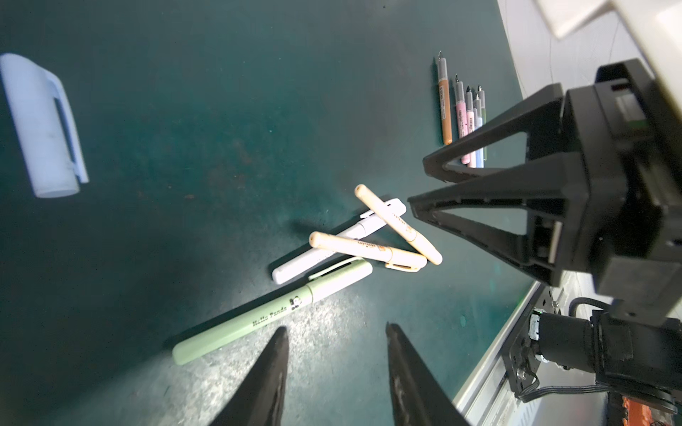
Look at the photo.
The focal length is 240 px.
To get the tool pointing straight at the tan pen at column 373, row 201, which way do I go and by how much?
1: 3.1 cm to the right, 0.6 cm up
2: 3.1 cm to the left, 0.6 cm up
1

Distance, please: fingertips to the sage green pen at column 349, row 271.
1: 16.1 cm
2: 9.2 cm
2

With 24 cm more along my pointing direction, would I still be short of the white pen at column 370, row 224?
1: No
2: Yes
1

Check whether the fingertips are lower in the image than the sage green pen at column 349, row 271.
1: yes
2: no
1

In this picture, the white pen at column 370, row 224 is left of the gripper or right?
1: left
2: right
2

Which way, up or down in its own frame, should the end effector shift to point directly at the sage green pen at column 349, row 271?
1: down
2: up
1

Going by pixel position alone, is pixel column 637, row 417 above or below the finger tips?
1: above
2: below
2

